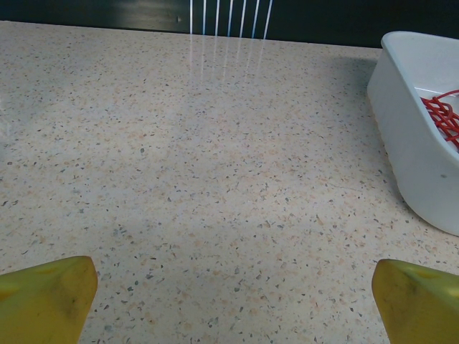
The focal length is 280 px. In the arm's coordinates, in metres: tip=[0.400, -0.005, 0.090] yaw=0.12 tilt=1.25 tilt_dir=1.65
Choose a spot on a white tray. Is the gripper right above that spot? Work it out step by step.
White tray: at (418, 64)
Where the gripper would land: (216, 336)
Offset right in the image ≈ 0.226 m
Offset up in the image ≈ 0.289 m
Image right, in the arm's axes = (cos(yaw), sin(yaw)) = (cos(0.12), sin(0.12)) = (0.993, 0.120)
Image up, in the arm's axes = (-sin(yaw), cos(yaw)) = (-0.120, 0.993)
Move = offset right × image right + offset up × image up = 0.226 × (0.993, 0.120) + 0.289 × (-0.120, 0.993) = (0.190, 0.314) m
Goal = tip + move = (0.400, -0.005) + (0.190, 0.314) = (0.590, 0.309) m
Length of the move = √(0.190² + 0.314²) = 0.367 m
Lined up (within 0.02 m)? 0.367 ≥ 0.02, so no
